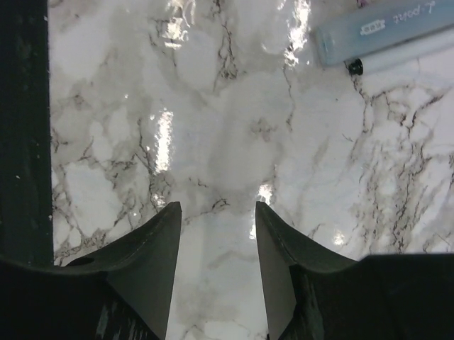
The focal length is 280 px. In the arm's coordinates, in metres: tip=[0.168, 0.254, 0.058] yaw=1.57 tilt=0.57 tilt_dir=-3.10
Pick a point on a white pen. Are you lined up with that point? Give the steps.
White pen: pixel (377, 61)
Going straight down, the gripper lands at: (222, 179)
Error right in the image: about 0.093 m
Error up in the image: about 0.075 m
Image right, in the arm's axes = (cos(yaw), sin(yaw)) = (cos(1.57), sin(1.57)) = (0.001, 1.000)
Image up, in the arm's axes = (-sin(yaw), cos(yaw)) = (-1.000, 0.001)
Move = error right * image right + error up * image up = 0.093 * (0.001, 1.000) + 0.075 * (-1.000, 0.001) = (-0.075, 0.093) m
Goal = tip + move = (0.168, 0.254) + (-0.075, 0.093) = (0.093, 0.347) m
Length of the move = sqrt((-0.075)^2 + 0.093^2) = 0.119 m
Lined up (within 0.02 m)? 0.119 >= 0.02, so no
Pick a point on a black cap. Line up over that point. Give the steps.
Black cap: pixel (355, 67)
Going straight down, the gripper lands at: (222, 179)
Error right in the image: about 0.081 m
Error up in the image: about 0.072 m
Image right, in the arm's axes = (cos(yaw), sin(yaw)) = (cos(1.57), sin(1.57)) = (0.001, 1.000)
Image up, in the arm's axes = (-sin(yaw), cos(yaw)) = (-1.000, 0.001)
Move = error right * image right + error up * image up = 0.081 * (0.001, 1.000) + 0.072 * (-1.000, 0.001) = (-0.072, 0.081) m
Goal = tip + move = (0.168, 0.254) + (-0.072, 0.081) = (0.096, 0.335) m
Length of the move = sqrt((-0.072)^2 + 0.081^2) = 0.108 m
Already lined up (within 0.02 m)? 0.108 >= 0.02, so no
